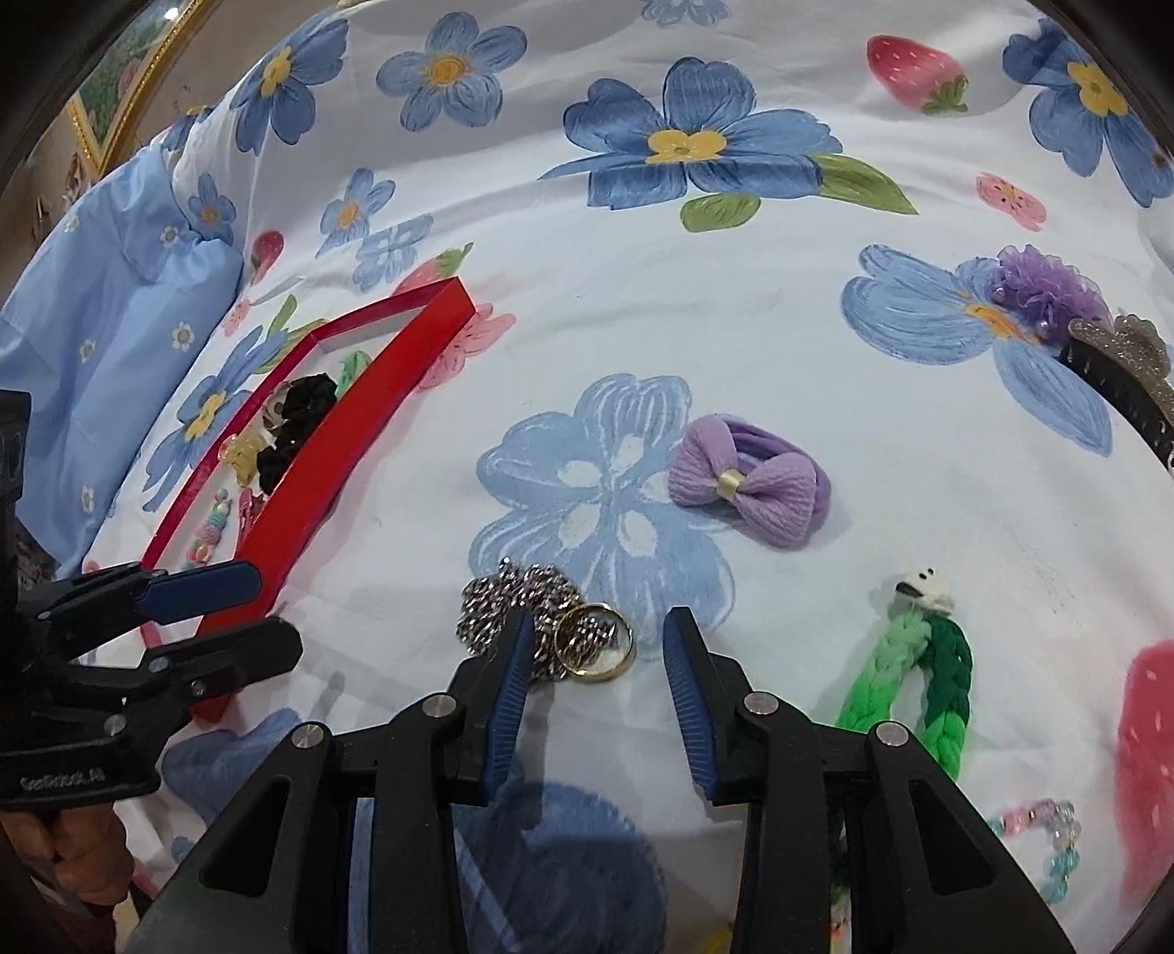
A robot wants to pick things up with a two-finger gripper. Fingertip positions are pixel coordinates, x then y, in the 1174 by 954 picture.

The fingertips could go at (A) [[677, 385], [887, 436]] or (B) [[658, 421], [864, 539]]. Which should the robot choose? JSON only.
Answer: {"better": "B", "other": "misses"}

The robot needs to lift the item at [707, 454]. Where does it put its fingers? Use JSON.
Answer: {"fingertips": [[667, 437], [842, 522]]}

